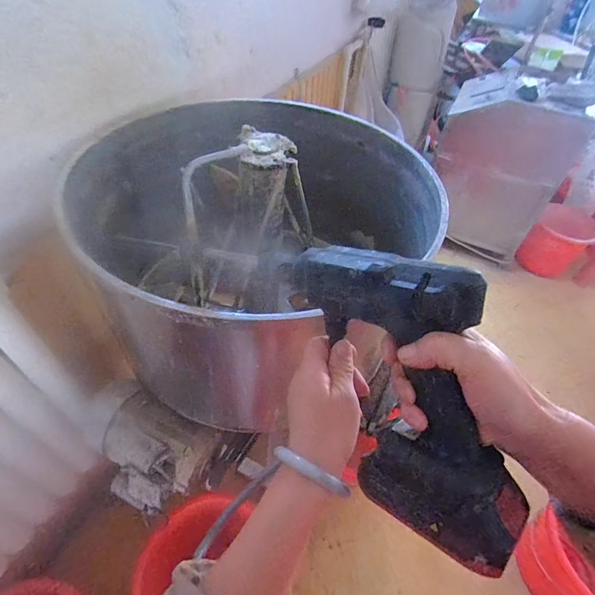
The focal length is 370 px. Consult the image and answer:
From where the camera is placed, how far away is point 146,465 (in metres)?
0.72

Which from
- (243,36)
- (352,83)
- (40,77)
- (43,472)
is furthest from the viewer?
(352,83)

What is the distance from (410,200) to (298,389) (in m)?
0.64

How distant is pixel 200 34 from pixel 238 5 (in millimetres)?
182

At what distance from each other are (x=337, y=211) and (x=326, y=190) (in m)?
0.07

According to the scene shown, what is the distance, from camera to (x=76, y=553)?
889mm

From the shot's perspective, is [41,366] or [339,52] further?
[339,52]

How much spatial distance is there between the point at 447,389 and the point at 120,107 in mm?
892

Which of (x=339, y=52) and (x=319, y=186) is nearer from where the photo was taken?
(x=319, y=186)

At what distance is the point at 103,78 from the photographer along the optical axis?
2.516 ft

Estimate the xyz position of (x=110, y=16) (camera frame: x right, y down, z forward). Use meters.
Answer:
(-0.374, -0.562, 0.744)

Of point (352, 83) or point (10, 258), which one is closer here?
point (10, 258)

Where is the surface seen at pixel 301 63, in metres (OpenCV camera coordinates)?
(0.015, -0.891, 1.417)

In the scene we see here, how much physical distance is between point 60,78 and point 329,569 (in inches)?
52.36

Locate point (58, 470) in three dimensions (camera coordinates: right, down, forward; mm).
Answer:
(-515, 372, 801)

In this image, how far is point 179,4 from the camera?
87.7 centimetres

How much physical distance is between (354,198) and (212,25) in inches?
23.46

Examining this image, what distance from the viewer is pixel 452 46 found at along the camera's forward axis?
2.16 metres

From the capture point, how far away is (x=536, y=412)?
9.47 inches

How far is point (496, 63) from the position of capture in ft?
6.88

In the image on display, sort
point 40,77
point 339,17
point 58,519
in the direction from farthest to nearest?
point 339,17 → point 58,519 → point 40,77

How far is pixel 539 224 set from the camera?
182.9 centimetres

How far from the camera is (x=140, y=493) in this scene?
0.73 m
